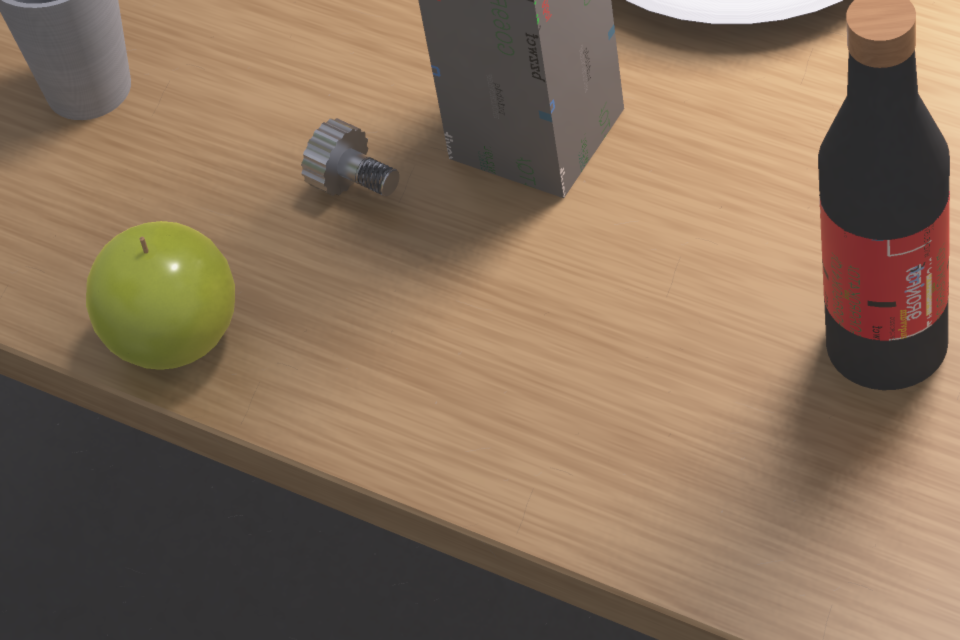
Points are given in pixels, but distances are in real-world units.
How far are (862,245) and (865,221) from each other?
0.02 metres

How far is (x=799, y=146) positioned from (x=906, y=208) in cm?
21.5

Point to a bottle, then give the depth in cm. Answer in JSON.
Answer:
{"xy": [884, 210], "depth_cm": 130.3}

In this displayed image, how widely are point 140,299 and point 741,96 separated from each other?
0.35m

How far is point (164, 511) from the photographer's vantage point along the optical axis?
100.92 inches

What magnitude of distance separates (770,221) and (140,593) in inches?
45.53

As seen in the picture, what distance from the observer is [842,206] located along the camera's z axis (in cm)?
131.4

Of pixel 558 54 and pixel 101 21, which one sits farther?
pixel 101 21

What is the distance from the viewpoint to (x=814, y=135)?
1.52 meters

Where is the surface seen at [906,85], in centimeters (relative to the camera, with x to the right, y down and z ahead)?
(18.7, -10.3, 126.6)

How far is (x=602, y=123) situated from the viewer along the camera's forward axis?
1524 mm

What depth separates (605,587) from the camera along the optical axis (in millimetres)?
1359

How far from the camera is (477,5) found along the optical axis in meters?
1.42

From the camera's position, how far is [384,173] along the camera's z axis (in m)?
1.50

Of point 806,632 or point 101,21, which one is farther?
point 101,21

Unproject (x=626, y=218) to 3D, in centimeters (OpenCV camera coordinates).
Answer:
(7.6, -5.3, 149.7)

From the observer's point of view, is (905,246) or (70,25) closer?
(905,246)

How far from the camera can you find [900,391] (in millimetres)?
1408
